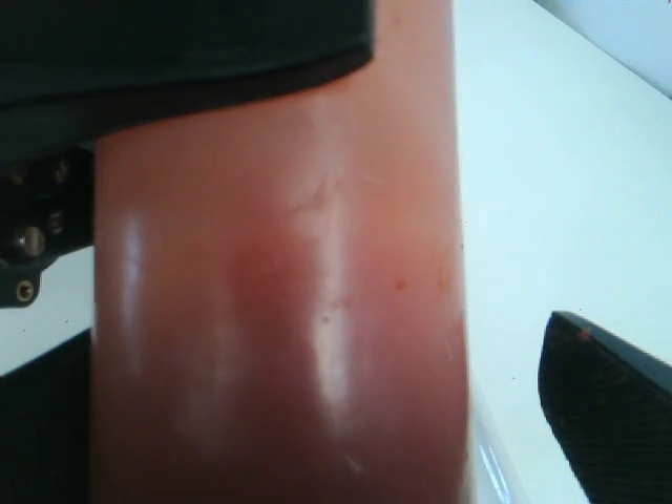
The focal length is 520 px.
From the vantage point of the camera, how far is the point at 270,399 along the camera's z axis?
0.066m

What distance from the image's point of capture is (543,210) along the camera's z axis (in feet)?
1.173

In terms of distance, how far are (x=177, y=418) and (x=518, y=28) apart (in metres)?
0.509

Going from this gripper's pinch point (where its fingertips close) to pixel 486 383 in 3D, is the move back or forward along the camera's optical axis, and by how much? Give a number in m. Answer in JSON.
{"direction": "forward", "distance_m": 0.165}

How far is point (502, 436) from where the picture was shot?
0.880 ft

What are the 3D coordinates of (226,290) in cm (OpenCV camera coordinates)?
(-1.4, 0.8, 6.7)

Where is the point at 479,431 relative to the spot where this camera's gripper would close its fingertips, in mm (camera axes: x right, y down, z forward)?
(73, 70, 150)

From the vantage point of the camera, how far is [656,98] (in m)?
0.419

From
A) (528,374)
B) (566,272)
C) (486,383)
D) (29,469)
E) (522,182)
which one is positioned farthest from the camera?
(522,182)

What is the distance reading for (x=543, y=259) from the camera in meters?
0.333

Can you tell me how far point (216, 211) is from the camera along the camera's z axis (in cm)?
6.8

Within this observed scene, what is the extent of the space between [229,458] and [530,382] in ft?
0.218

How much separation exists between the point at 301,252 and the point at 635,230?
342mm

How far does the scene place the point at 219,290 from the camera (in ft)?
0.219

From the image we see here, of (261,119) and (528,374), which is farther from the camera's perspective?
(528,374)

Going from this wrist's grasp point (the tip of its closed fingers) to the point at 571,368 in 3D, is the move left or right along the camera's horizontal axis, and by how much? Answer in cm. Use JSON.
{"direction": "right", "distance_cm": 4.0}

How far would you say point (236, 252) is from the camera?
6.7 cm

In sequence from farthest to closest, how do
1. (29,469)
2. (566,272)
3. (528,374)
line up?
(566,272), (528,374), (29,469)

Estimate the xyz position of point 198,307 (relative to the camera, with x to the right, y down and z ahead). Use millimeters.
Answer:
(-18, 10, 67)

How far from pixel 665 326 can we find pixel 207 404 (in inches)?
12.44

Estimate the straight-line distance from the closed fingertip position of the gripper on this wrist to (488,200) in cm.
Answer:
27.3

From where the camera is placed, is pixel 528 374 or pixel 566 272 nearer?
pixel 528 374

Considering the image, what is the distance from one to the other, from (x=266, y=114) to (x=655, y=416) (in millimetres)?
69

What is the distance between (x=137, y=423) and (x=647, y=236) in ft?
1.169

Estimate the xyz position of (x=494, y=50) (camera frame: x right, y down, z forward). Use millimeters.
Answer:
(143, -163, 470)

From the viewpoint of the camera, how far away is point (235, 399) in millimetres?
66
